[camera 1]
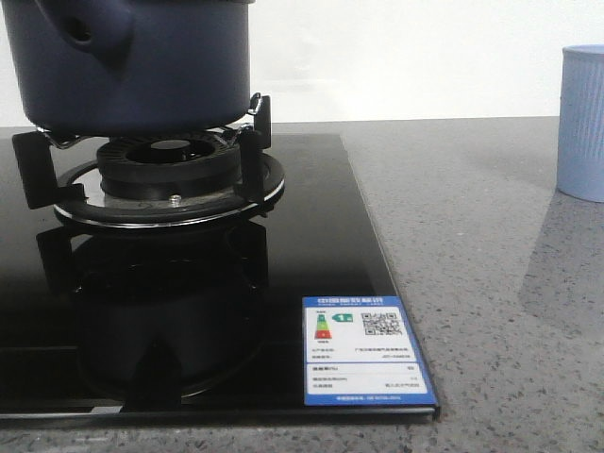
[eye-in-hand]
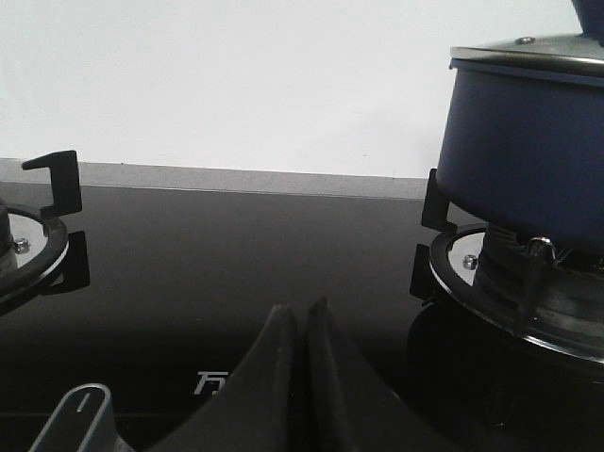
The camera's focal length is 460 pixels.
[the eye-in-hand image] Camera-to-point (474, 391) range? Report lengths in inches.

9.2 inches

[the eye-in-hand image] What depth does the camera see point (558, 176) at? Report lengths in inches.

9.0 inches

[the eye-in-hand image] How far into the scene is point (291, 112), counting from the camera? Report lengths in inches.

20.9 inches

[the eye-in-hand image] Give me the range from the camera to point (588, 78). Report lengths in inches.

8.2 inches

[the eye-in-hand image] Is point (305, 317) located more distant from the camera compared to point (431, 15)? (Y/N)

N

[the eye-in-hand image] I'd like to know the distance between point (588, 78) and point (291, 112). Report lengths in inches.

14.0 inches

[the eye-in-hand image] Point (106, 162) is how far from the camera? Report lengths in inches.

21.2 inches

